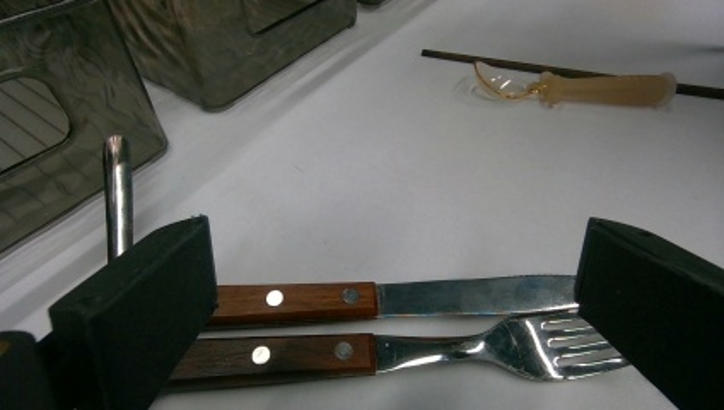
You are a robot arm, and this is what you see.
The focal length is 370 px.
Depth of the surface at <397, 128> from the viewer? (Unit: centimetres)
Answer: about 21.3 centimetres
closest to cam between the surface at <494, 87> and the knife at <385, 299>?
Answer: the knife at <385, 299>
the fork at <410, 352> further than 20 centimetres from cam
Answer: no
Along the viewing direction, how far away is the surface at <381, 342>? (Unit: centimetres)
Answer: about 12.7 centimetres
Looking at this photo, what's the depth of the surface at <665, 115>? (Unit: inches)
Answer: about 9.3 inches
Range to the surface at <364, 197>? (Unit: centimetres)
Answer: about 17.8 centimetres
